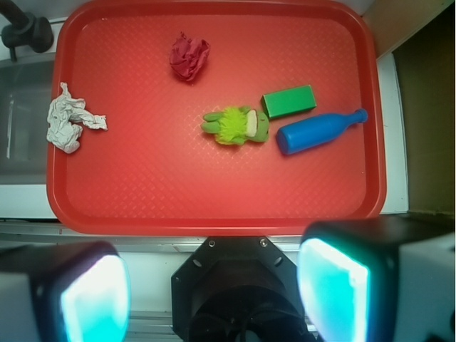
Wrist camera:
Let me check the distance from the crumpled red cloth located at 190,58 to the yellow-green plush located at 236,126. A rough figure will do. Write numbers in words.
Nine centimetres
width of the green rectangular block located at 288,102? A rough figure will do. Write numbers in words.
Three centimetres
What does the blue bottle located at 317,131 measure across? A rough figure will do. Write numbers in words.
Three centimetres
